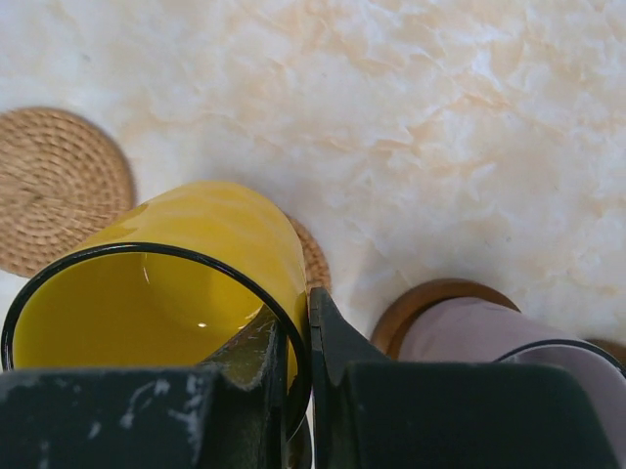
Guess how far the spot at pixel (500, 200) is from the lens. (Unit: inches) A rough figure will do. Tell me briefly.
Approximately 10 in.
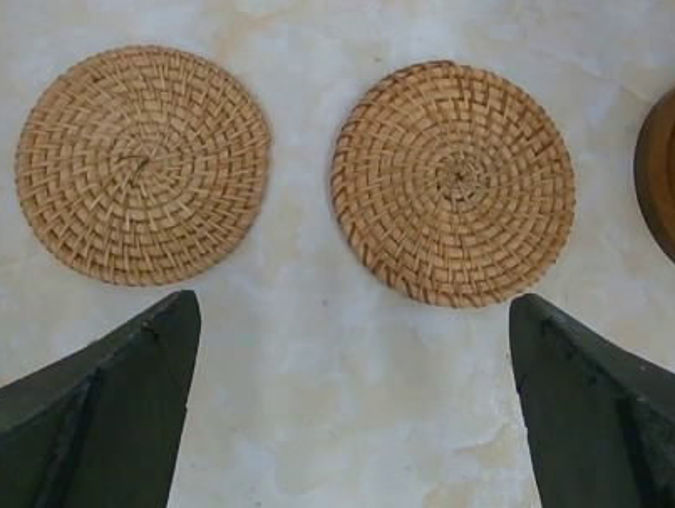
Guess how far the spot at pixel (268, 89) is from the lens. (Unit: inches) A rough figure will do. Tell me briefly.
Approximately 11 in.
